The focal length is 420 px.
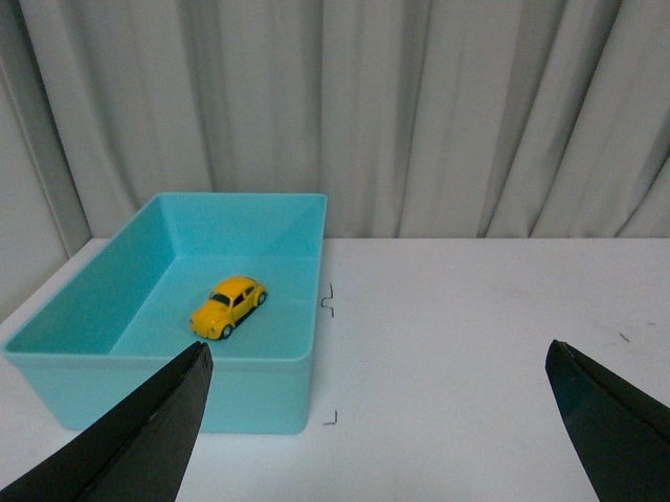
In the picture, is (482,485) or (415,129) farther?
(415,129)

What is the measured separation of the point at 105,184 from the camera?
572 millimetres

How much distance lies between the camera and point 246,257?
0.62 metres

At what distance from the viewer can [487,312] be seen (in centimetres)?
53.5

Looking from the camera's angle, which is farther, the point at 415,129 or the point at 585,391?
the point at 415,129

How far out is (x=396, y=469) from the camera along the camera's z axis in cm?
34.8

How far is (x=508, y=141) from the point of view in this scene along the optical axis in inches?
22.79

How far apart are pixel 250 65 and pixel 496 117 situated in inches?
12.68

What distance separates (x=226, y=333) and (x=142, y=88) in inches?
13.06

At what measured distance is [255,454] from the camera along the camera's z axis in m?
0.35

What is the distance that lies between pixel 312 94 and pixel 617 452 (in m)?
0.52

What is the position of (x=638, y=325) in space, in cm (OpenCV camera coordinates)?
(37.4, 8.5, 51.0)

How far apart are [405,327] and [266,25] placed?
0.39 m

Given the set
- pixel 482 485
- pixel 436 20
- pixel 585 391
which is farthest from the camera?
pixel 436 20

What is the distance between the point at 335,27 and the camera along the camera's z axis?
0.48m

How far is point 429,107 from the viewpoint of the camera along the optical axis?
1.728 feet

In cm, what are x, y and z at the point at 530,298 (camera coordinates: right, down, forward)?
(26.5, 5.6, 56.5)

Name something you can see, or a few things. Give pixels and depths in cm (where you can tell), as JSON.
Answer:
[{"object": "yellow toy car", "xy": [228, 305], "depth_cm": 45.4}, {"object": "turquoise bin", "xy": [263, 392]}]
